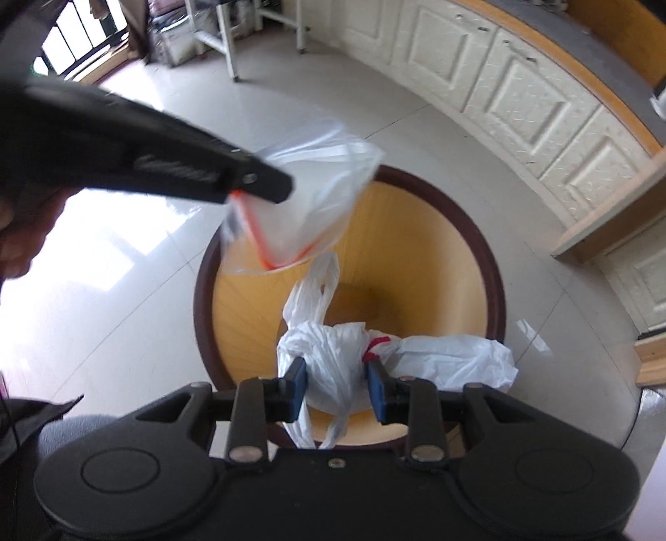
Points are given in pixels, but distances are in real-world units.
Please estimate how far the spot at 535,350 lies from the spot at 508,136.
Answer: Around 67.0 cm.
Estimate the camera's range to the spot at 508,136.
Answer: Around 81.2 cm.
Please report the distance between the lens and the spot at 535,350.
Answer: Around 72.4 cm.
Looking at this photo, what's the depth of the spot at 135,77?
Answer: Around 104.6 cm.
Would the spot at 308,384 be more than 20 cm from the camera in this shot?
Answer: No.
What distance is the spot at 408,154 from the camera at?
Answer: Around 89.1 cm.
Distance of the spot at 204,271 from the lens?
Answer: Around 23.2 cm.
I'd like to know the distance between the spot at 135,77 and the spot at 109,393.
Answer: Around 149.5 cm.
